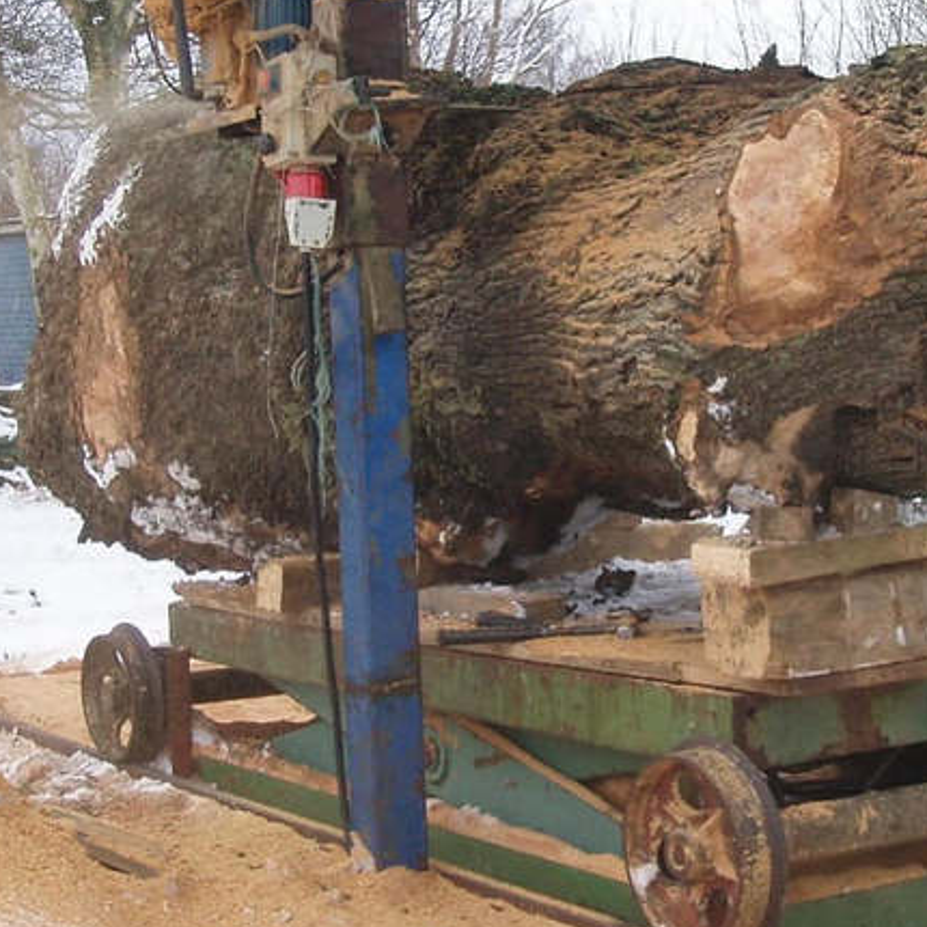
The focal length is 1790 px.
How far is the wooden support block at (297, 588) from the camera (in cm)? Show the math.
Endpoints: (254, 584), (340, 584)
Actual size ≈ 26.0 cm
Size in the image = 340 - 254 = 86 px
Distance from the camera = focal length * actual size / size in the image = 1790 * 26.0 / 86 = 541.2 cm
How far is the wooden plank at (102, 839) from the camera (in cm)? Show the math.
Endpoints: (42, 808), (162, 872)
Actual size ≈ 37.3 cm
Size in the image = sqrt((162 - 42)^2 + (872 - 808)^2) = 136 px
Distance from the camera = focal length * actual size / size in the image = 1790 * 37.3 / 136 = 490.9 cm
